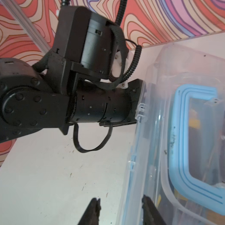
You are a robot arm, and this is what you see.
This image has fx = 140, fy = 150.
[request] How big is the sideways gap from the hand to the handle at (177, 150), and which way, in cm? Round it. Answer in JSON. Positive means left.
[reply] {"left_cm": -8}
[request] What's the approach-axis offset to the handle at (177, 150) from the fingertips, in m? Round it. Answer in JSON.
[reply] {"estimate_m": 0.09}
